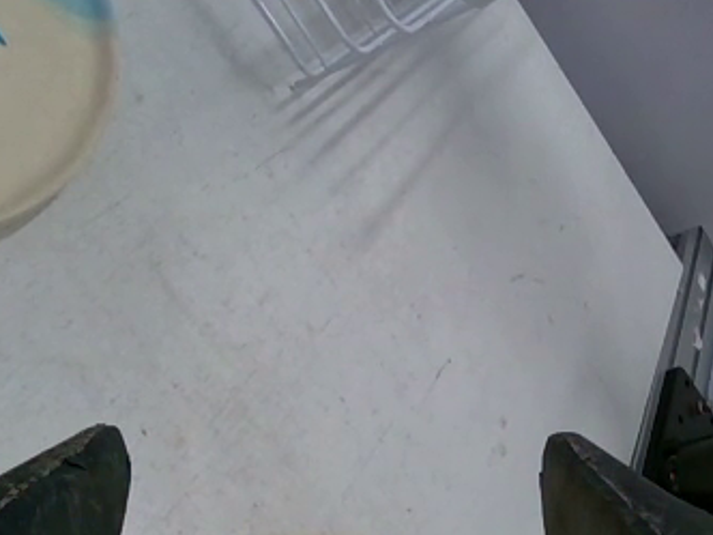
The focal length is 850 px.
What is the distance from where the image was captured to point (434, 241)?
0.463 meters

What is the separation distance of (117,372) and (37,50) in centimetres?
12.0

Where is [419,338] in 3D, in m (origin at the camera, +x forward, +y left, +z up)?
(0.422, -0.032, -0.036)

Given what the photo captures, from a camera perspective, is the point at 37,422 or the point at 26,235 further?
the point at 26,235

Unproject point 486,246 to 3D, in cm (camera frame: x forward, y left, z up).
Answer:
(50.0, -7.6, 1.2)

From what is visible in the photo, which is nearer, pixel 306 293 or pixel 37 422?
pixel 37 422

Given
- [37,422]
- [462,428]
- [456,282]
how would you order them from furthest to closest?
[456,282] → [462,428] → [37,422]

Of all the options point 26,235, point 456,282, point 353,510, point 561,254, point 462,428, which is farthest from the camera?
point 561,254

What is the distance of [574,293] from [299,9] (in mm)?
254

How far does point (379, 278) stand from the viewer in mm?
416

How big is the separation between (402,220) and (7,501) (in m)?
0.357

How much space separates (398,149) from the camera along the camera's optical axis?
0.472 m

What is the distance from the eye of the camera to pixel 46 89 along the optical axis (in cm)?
30.7

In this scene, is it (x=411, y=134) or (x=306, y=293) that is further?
(x=411, y=134)

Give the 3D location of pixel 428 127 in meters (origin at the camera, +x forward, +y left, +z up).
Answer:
(0.504, -0.042, 0.080)

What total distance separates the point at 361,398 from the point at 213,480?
93 millimetres

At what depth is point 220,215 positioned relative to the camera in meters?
0.356

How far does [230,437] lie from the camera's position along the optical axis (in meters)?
0.316

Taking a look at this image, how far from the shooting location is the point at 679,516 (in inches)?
3.80

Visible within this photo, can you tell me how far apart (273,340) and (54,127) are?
11.7 cm

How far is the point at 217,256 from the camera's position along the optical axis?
0.347 metres

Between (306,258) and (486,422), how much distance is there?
134 millimetres

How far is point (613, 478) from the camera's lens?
0.112 meters
